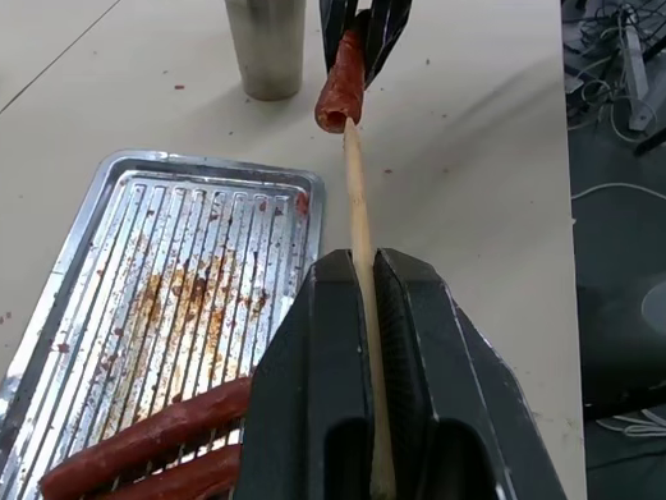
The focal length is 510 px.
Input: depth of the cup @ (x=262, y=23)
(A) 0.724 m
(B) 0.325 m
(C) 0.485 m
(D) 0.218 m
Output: (B) 0.325 m
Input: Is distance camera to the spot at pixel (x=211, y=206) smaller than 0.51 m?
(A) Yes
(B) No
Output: (A) Yes
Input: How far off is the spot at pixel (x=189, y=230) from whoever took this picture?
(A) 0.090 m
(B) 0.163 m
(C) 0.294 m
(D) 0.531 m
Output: (C) 0.294 m
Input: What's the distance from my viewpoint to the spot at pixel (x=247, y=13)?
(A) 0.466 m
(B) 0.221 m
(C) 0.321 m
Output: (C) 0.321 m
